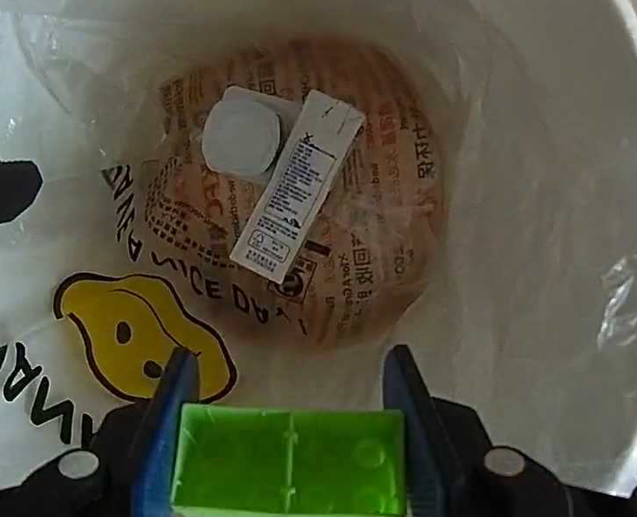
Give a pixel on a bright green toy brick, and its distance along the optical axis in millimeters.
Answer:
(291,470), 93 millimeters

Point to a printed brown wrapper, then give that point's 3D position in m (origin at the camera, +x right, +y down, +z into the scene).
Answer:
(383,204), at (0.044, -0.036, 0.361)

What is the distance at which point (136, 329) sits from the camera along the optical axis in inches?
10.56

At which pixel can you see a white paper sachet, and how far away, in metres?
(296, 195), 0.324 metres

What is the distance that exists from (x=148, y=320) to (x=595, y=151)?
0.240 m

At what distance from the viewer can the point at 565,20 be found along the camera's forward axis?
90mm

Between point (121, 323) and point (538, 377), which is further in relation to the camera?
point (121, 323)

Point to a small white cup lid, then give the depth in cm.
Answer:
(239,139), 31.7 cm

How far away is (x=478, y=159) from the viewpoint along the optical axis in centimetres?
18.0

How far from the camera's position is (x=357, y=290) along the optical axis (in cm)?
37.1

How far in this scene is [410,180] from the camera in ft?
1.167

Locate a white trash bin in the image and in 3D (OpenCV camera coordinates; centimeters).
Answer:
[514, 12], at (4.4, -5.4, 10.5)

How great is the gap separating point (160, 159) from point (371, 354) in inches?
7.07

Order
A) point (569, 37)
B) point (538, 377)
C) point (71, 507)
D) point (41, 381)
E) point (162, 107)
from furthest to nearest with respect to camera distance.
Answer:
point (162, 107)
point (41, 381)
point (538, 377)
point (569, 37)
point (71, 507)

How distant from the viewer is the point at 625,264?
88 millimetres

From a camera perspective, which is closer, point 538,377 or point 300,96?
point 538,377

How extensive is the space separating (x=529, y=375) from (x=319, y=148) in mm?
228

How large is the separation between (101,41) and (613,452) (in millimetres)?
252

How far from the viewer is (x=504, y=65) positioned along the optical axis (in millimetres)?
132

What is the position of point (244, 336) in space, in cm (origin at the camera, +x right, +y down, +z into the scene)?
(-4.5, 4.8, 32.6)

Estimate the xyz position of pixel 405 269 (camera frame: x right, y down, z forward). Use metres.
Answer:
(0.058, 0.008, 0.357)

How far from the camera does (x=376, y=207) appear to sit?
0.362 m
